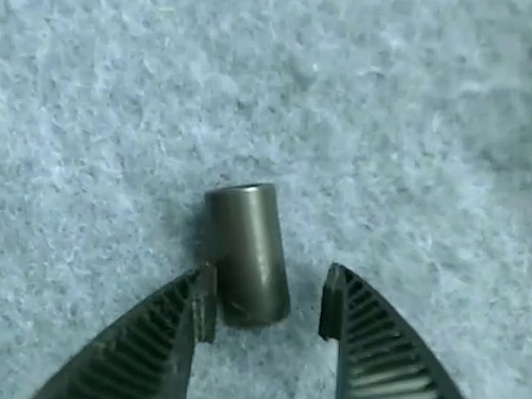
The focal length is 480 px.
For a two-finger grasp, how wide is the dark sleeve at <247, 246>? 17 millimetres, roughly.
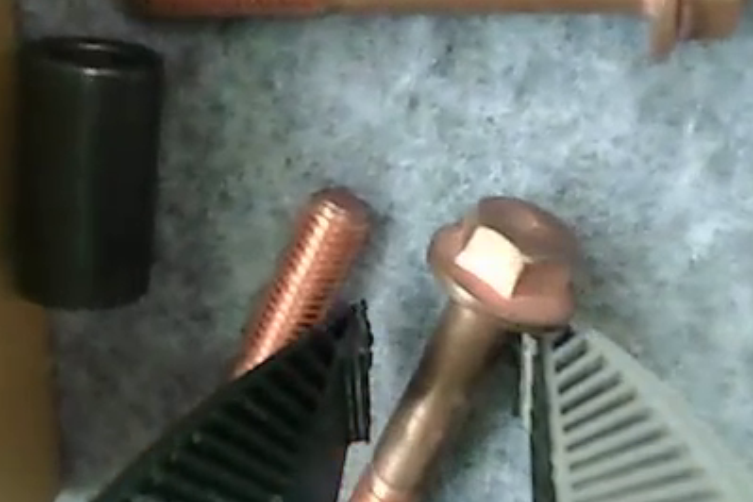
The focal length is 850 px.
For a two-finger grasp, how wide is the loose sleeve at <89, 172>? 19 millimetres, roughly.
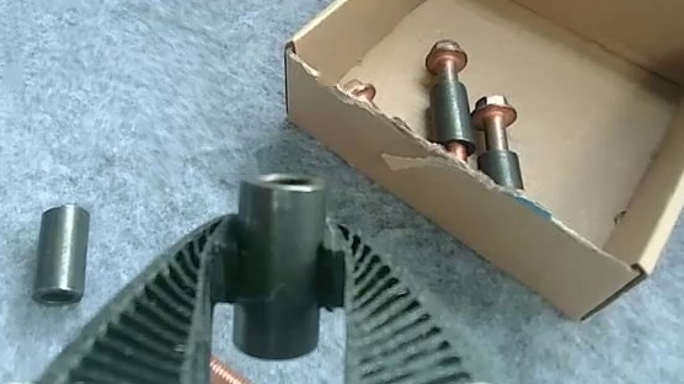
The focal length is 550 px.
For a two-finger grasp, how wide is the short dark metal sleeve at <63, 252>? 18 millimetres, roughly.
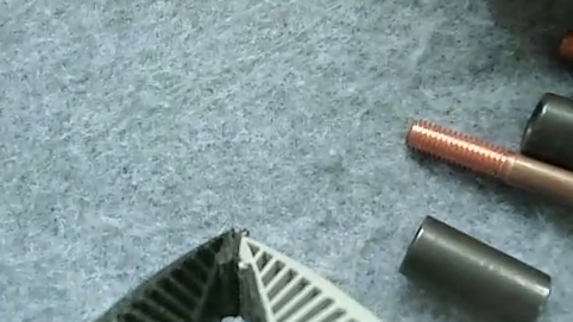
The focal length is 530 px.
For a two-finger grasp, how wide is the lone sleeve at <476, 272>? 15 millimetres, roughly.
